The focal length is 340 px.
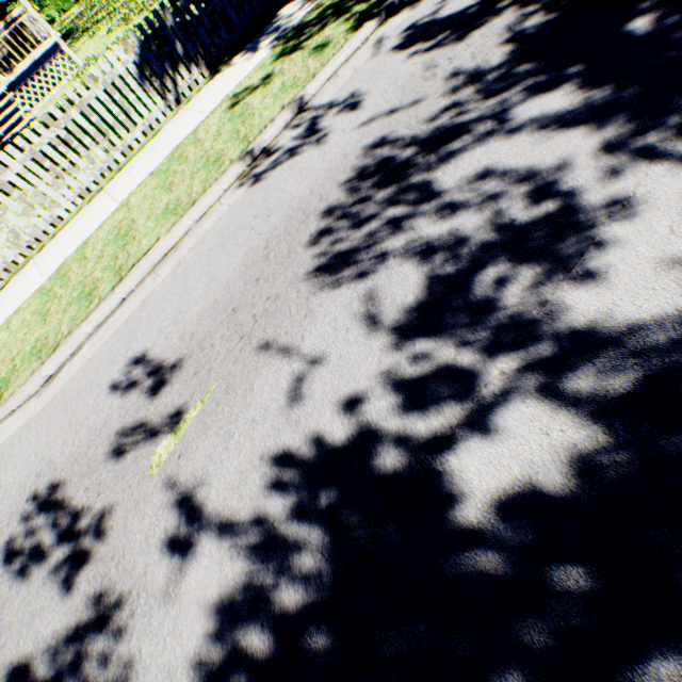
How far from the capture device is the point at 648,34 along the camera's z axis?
10.3 feet

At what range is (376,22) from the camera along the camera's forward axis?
5.24 meters

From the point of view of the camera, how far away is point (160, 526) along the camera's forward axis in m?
2.81

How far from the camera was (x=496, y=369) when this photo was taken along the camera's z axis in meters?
2.33

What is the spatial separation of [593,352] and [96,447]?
4.48 meters

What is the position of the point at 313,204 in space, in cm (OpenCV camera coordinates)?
(-31, -159, 395)

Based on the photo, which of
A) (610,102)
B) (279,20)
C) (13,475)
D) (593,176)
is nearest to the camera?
(593,176)

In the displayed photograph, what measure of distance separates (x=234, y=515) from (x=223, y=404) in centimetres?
96

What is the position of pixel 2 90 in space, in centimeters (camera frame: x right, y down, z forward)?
(-1221, -906, 1230)

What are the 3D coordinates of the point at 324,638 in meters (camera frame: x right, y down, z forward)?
(-0.10, 1.77, 2.02)

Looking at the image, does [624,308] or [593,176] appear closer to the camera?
[624,308]

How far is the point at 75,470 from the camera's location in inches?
138

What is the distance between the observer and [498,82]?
3.64m

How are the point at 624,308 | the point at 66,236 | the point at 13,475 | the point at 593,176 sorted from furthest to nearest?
the point at 66,236 > the point at 13,475 > the point at 593,176 > the point at 624,308

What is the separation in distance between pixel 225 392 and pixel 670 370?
3.23 metres

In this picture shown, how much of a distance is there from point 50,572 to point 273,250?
12.0 ft

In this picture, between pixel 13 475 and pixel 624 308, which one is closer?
pixel 624 308

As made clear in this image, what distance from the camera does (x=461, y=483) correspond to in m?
2.11

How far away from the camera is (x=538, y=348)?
2281mm

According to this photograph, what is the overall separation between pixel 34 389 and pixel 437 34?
704 centimetres

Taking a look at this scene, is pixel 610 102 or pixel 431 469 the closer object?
pixel 431 469

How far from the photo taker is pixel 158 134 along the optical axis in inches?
262

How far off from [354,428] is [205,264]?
2.97 metres
